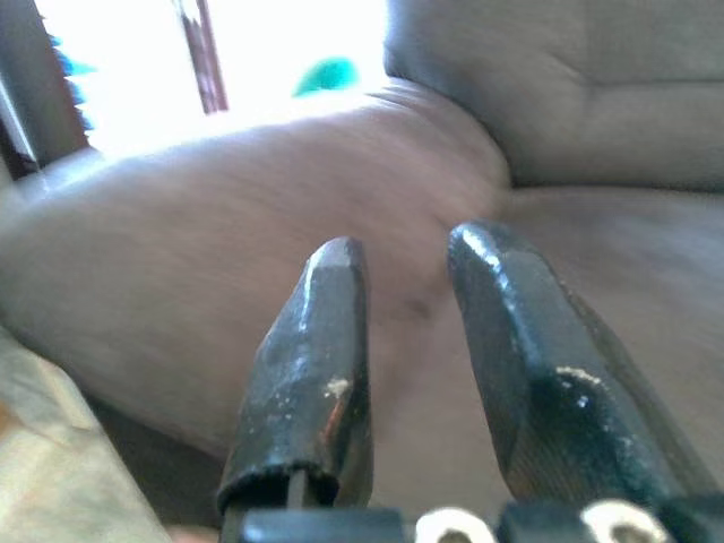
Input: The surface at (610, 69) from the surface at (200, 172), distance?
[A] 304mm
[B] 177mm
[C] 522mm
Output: [C] 522mm
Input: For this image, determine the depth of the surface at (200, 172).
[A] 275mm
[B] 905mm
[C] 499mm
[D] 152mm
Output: [A] 275mm
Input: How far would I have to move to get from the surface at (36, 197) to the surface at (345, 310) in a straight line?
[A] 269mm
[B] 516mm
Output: [A] 269mm
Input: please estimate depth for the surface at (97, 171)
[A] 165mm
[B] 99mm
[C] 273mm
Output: [C] 273mm
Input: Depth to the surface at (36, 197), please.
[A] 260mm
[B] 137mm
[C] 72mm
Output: [A] 260mm
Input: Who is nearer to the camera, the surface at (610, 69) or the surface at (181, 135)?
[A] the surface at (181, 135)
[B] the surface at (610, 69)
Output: [A] the surface at (181, 135)
